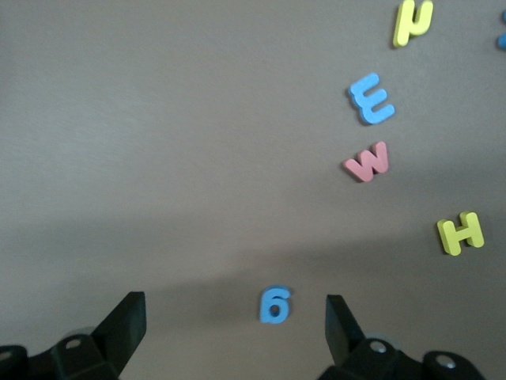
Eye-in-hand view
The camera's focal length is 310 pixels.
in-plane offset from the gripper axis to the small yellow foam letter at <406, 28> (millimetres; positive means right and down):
[+127, -183]
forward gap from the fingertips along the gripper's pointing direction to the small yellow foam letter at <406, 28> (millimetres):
87
